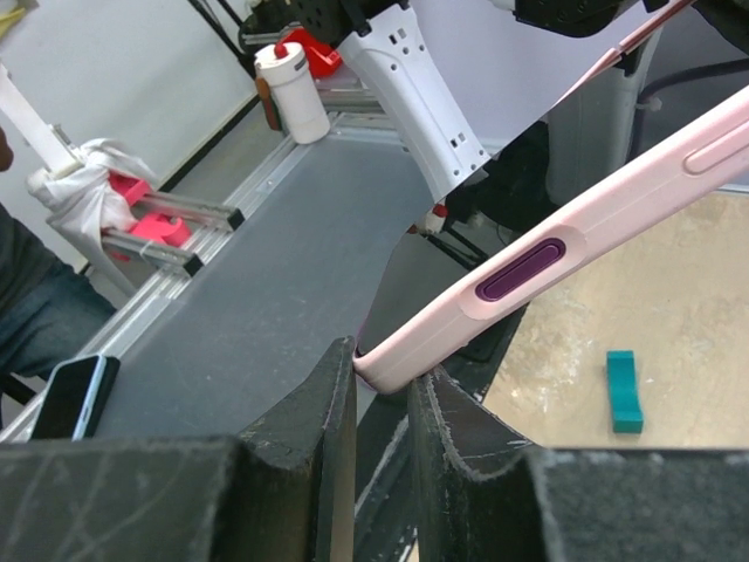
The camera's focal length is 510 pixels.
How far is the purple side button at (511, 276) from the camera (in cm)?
10.3
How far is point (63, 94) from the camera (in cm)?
219.7
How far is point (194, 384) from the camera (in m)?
0.653
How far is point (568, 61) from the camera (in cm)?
67.2
